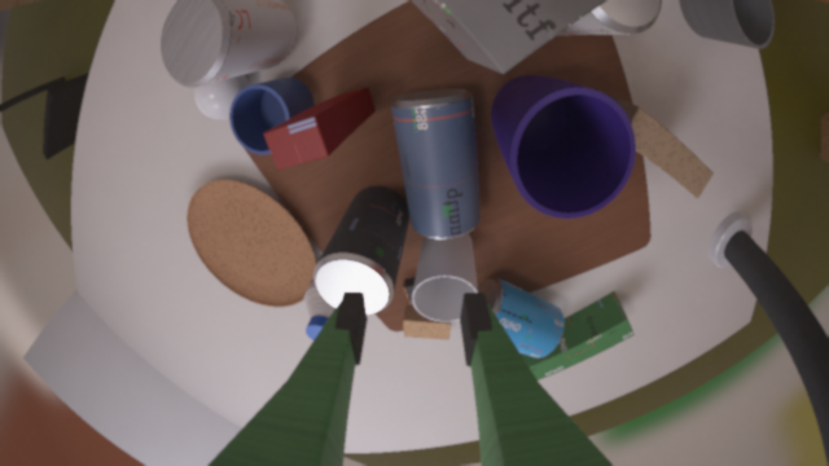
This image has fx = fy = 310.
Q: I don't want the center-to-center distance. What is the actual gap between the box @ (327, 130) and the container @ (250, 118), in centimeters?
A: 1.9
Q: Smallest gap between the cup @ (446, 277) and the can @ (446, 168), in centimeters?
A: 2.1
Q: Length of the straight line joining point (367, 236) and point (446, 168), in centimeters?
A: 8.0
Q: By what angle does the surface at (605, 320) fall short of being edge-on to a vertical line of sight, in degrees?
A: 0
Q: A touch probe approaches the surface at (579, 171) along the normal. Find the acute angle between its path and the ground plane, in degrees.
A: 1
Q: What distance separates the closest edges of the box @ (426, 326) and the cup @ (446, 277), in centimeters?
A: 7.6
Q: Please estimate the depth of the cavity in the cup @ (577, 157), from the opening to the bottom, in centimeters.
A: 11.1
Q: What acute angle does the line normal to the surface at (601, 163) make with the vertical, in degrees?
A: 89
